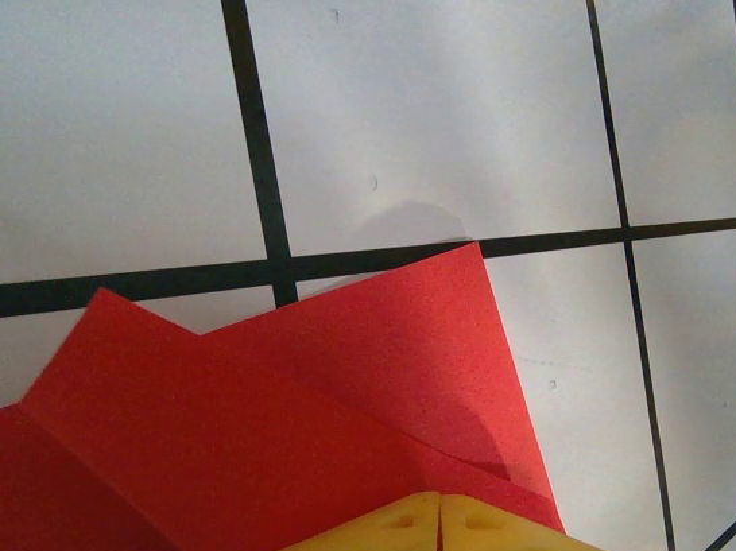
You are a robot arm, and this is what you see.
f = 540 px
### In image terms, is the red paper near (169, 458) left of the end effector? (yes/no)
Yes

